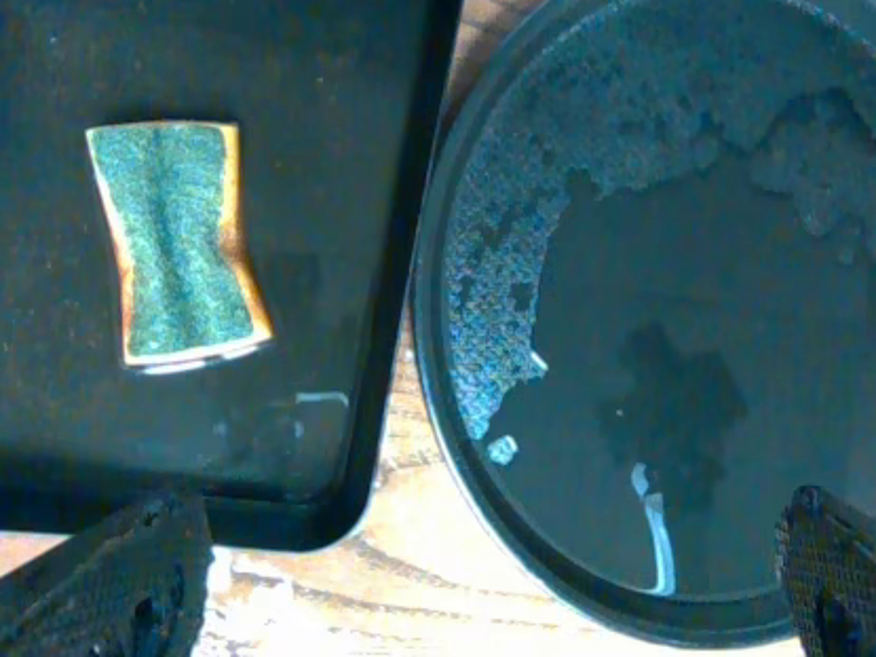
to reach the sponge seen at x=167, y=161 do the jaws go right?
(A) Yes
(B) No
(B)
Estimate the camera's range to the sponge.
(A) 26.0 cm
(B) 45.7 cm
(A)
